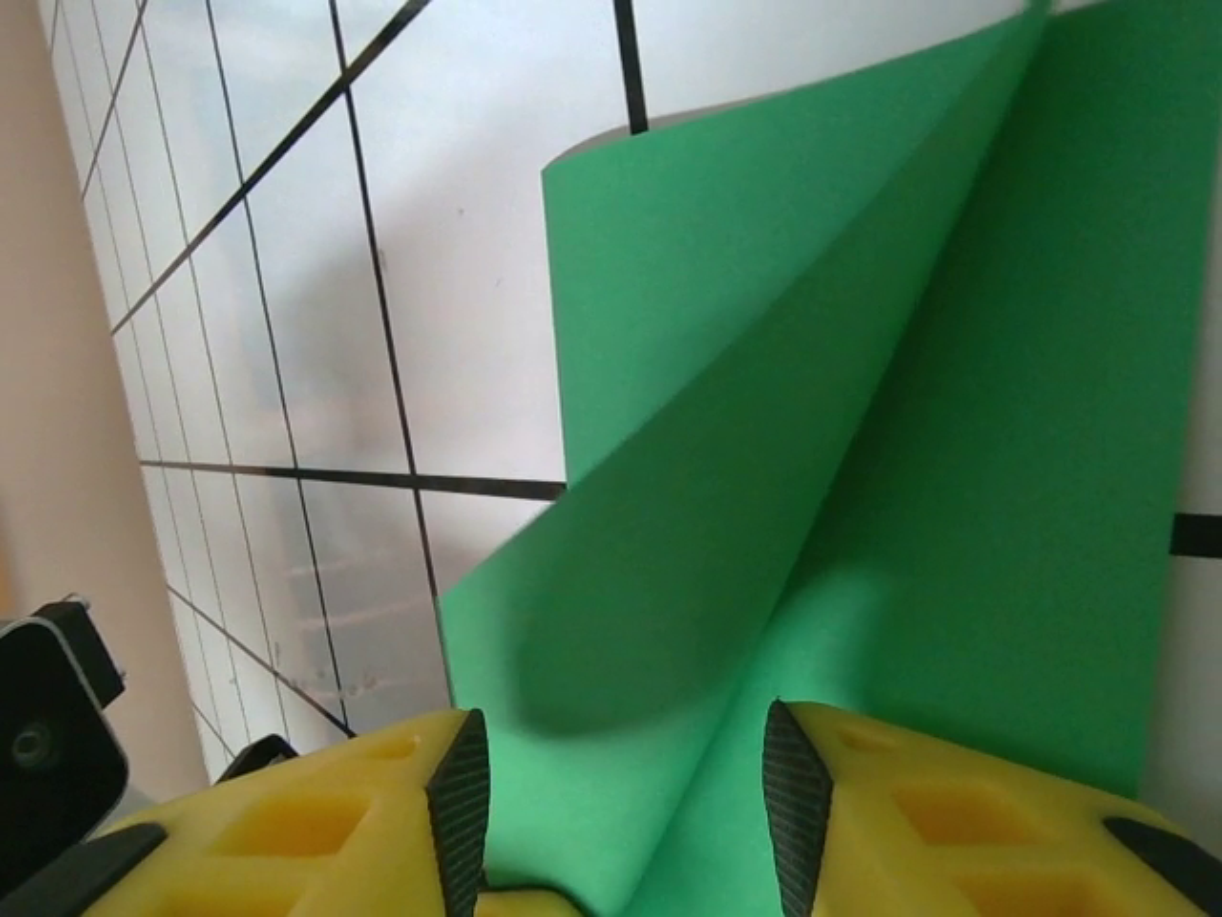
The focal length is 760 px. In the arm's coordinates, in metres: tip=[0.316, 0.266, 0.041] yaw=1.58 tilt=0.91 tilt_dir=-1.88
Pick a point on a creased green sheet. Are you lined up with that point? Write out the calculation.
Creased green sheet: at (860, 478)
Going straight down, the gripper lands at: (754, 683)
Error right in the image ≈ 0.013 m
Error up in the image ≈ 0.032 m
Image right, in the arm's axes = (cos(yaw), sin(yaw)) = (cos(1.58), sin(1.58)) = (-0.009, 1.000)
Image up, in the arm's axes = (-sin(yaw), cos(yaw)) = (-1.000, -0.009)
Move = error right · image right + error up · image up = 0.013 · (-0.009, 1.000) + 0.032 · (-1.000, -0.009) = (-0.032, 0.013) m
New position = tip + move = (0.316, 0.266) + (-0.032, 0.013) = (0.284, 0.279) m
Distance to move = √((-0.032)² + 0.013²) = 0.035 m
Lined up (within 0.02 m)? 0.035 ≥ 0.02, so no
